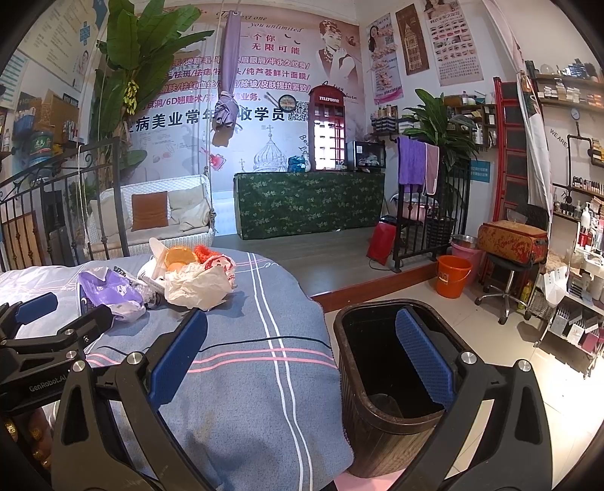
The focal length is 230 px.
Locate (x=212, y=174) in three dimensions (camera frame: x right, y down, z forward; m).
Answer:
(-1.107, -0.870, 2.600)

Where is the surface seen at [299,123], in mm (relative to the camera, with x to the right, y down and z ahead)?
(-52, -1619, 2799)

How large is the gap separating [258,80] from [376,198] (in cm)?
225.0

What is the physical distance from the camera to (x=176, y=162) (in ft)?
7.833

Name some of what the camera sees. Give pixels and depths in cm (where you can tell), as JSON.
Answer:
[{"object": "dark bin", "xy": [393, 378], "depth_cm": 48.1}, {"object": "thin black cable", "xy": [264, 339]}, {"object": "orange bucket", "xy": [453, 276], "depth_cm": 143.3}, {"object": "case", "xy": [510, 246]}]

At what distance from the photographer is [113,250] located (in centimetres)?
124.1

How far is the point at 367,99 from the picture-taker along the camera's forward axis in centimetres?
291.7

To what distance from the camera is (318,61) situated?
2603 millimetres

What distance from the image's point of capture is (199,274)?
1.076 ft

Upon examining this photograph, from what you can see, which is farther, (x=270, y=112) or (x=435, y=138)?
(x=270, y=112)

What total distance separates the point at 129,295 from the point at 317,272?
147.9 centimetres

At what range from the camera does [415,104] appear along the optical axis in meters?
2.189

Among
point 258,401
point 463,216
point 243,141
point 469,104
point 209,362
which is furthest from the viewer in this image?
point 243,141

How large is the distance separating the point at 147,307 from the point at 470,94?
9.034ft

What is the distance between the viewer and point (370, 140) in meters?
2.988

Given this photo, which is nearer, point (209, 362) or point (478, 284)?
point (209, 362)

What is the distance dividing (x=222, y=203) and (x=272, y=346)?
8.957 ft

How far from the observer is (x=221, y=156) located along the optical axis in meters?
2.581
